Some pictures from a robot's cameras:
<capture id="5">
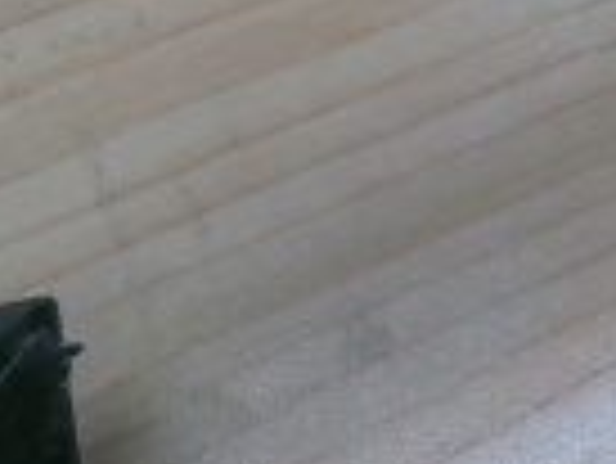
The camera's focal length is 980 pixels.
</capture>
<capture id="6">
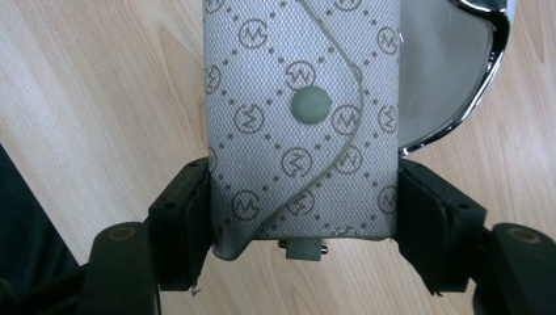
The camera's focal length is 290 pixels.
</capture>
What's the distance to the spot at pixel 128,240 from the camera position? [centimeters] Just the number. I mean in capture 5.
11.5
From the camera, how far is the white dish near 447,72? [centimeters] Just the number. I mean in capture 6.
14.2
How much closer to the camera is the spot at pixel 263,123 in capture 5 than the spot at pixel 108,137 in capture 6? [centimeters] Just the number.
7.7
